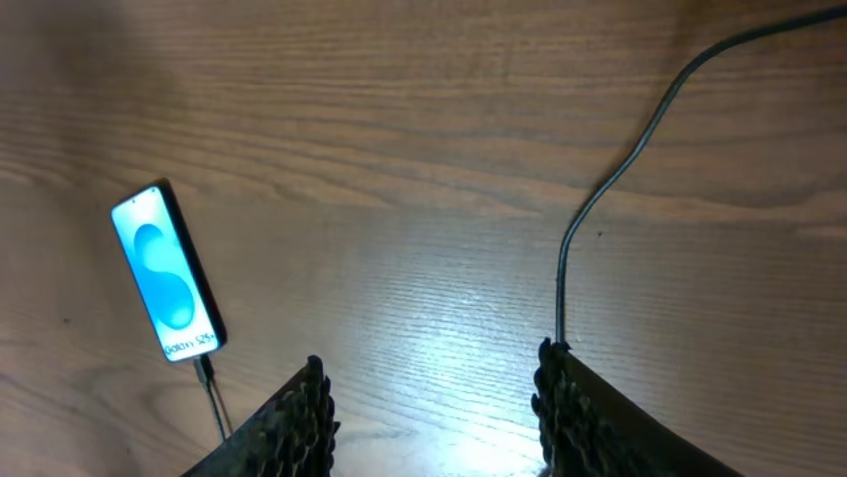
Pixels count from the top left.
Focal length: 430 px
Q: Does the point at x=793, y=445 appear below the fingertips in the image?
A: yes
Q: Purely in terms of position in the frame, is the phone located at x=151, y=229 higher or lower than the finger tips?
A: higher
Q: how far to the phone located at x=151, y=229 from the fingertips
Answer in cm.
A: 37.9
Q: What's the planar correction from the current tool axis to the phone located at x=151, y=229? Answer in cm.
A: left by 24.3; down by 8.3
